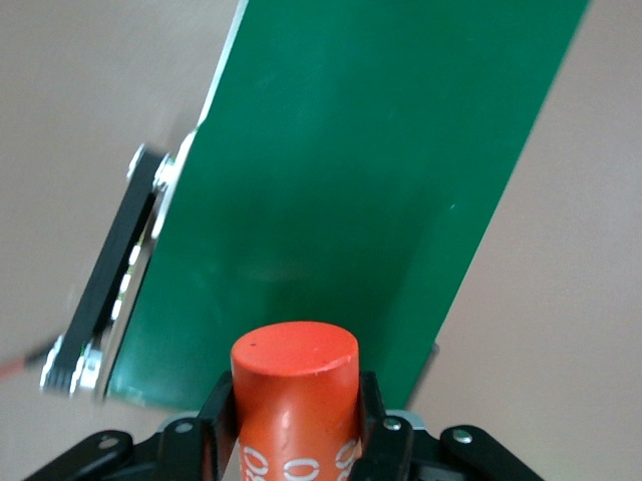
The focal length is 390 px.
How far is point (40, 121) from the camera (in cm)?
21.5
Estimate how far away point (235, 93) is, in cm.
16.5
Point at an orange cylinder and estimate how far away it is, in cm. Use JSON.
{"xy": [296, 396], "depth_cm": 12.2}
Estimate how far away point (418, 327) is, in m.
0.202
